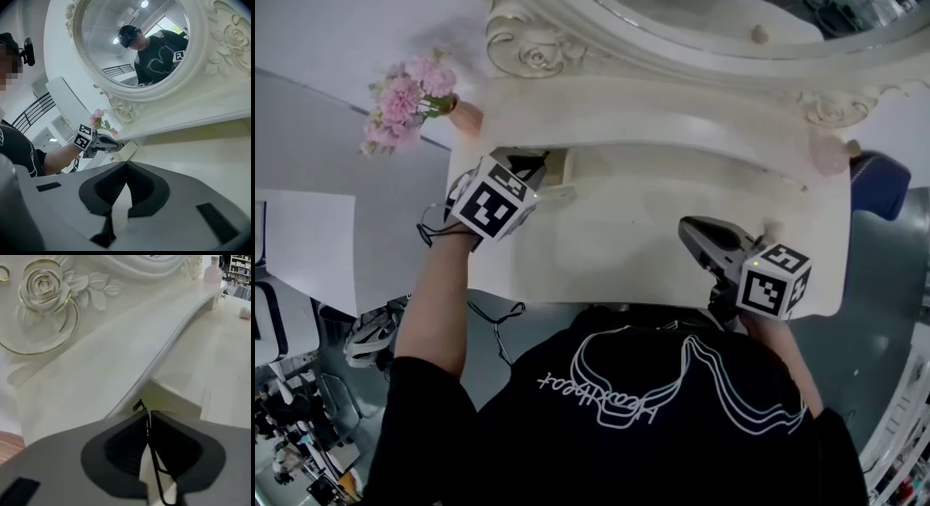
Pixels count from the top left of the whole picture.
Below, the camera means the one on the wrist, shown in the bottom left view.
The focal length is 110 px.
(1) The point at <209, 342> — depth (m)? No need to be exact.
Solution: 0.23
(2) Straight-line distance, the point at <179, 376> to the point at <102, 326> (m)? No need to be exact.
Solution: 0.17
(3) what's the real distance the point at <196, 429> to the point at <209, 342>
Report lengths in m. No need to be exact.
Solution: 0.26
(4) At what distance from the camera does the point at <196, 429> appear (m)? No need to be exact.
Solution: 0.07
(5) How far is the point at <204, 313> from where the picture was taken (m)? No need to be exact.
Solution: 0.30
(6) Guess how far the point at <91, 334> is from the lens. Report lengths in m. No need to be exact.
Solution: 0.19
